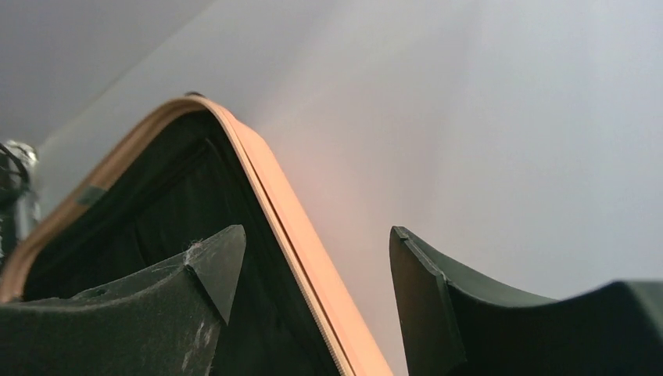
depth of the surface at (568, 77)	29.3 cm
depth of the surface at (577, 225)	27.2 cm
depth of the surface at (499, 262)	28.9 cm
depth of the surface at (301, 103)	41.2 cm
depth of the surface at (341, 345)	22.8 cm
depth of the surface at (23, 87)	52.1 cm
